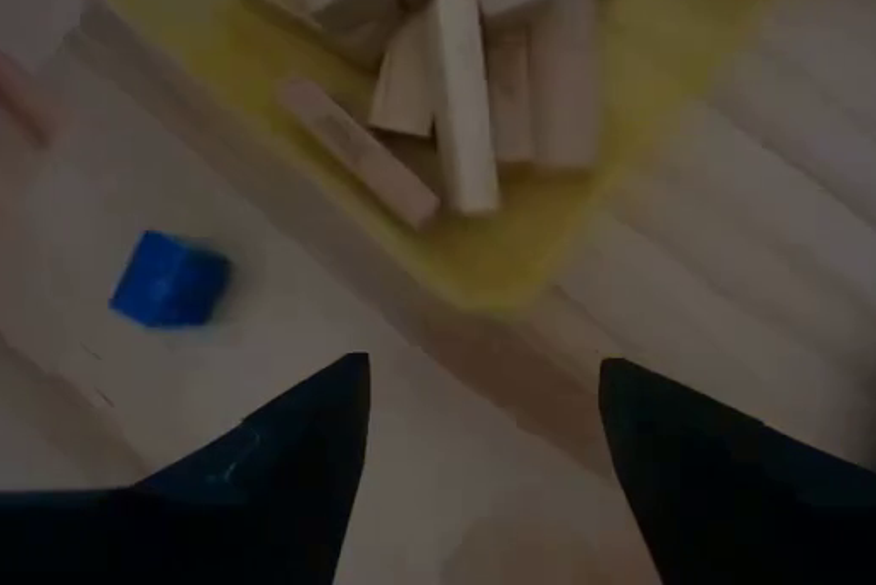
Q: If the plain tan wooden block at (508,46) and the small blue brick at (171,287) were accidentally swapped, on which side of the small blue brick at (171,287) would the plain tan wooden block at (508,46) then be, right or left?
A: Left
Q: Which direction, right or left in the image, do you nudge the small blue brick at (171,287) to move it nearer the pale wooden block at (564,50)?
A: Right
